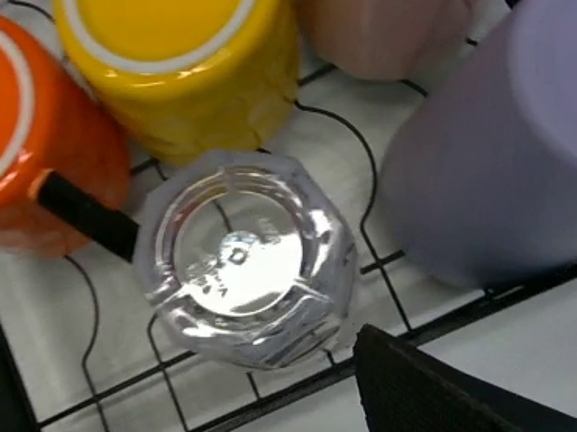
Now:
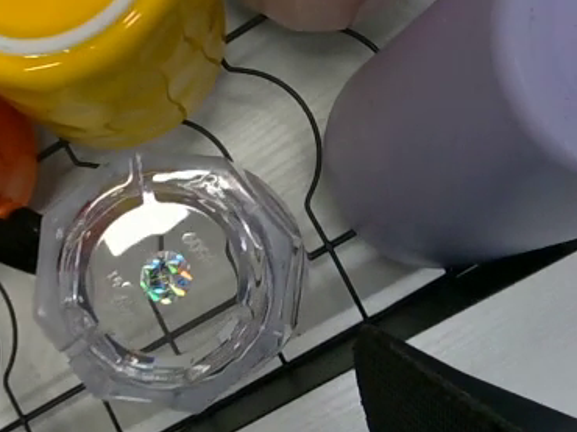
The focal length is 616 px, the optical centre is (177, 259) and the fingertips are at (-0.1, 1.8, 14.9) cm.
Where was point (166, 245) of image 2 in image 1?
[242, 226]
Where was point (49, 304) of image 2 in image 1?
[144, 267]
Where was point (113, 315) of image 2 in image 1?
[193, 279]
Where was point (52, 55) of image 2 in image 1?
[160, 75]
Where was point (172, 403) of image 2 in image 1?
[234, 357]
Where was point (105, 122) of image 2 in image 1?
[193, 138]
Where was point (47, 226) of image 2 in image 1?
[149, 205]
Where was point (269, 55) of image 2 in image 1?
[336, 101]
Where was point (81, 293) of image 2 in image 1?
[169, 261]
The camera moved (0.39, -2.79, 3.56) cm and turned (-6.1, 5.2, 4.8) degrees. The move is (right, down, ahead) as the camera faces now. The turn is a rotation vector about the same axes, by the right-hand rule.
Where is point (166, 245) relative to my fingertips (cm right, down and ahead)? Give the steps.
Same point in image 1: (242, 226)
Lens distortion: small
Corrected for the turn = (242, 226) rotated by (6.1, -5.2, -4.8) degrees = (181, 157)
Disparity in y = 157 - 245 = -88 px
Pixels from centre = 157 - 259 = -102 px
Depth = (focal length · move down - pixels from centre · move ahead) / disparity = (616 · (-2.79) - (-102) · 3.56) / (-88) = (-1718.64 - (-363.12)) / (-88) = -1355.52 / (-88) = 15.4 cm
Right of the camera = (x - centre x) · depth / focal length = (166 - 177) · 15.4 / 616 = -0.3 cm
Down from the camera = (y - centre y) · depth / focal length = (245 - 259) · 15.4 / 616 = -0.3 cm
Offset = (right, down, depth) - fingertips = (-0.3, -0.3, 15.4) - (-0.1, 1.8, 14.9) = (-0.2, -2.1, 0.5) cm
Would the fingertips close on that exact spot? no
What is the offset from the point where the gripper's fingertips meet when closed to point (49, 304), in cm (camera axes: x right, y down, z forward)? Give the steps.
Same point in image 1: (144, 267)
Lens distortion: small
Corrected for the turn = (144, 267) rotated by (6.1, -5.2, -4.8) degrees = (85, 206)
Disparity in y = 206 - 304 = -98 px
Pixels from centre = 206 - 259 = -53 px
Depth = (focal length · move down - pixels from centre · move ahead) / disparity = (616 · (-2.79) - (-53) · 3.56) / (-98) = (-1718.64 - (-188.68)) / (-98) = -1529.96 / (-98) = 15.6 cm
Right of the camera = (x - centre x) · depth / focal length = (49 - 177) · 15.6 / 616 = -3.2 cm
Down from the camera = (y - centre y) · depth / focal length = (304 - 259) · 15.6 / 616 = 1.1 cm
Offset = (right, down, depth) - fingertips = (-3.2, 1.1, 15.6) - (-0.1, 1.8, 14.9) = (-3.1, -0.7, 0.7) cm
Would the fingertips close on that exact spot? maybe
